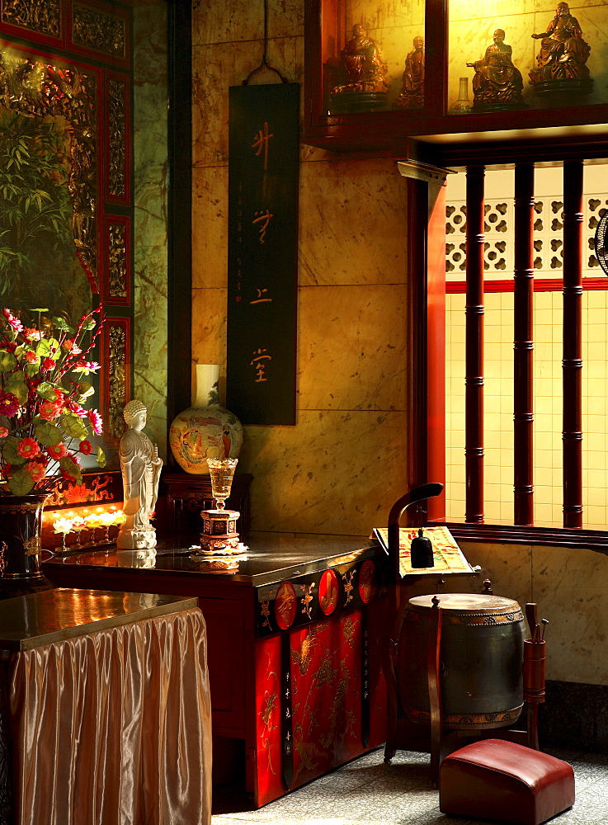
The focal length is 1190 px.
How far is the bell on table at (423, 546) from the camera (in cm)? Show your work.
Endpoints: (420, 528), (422, 568)
Actual size ≈ 17.7 cm
Size in pixels = √((422 − 420)² + (568 − 528)²) = 40 px
Distance = focal length × actual size / size in pixels = 1190 × 17.7 / 40 = 526.6 cm
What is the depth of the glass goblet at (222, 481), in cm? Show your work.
Endpoints: (222, 459), (222, 510)
Actual size ≈ 22.1 cm
Size in pixels = 510 − 459 = 51 px
Distance = focal length × actual size / size in pixels = 1190 × 22.1 / 51 = 515.7 cm
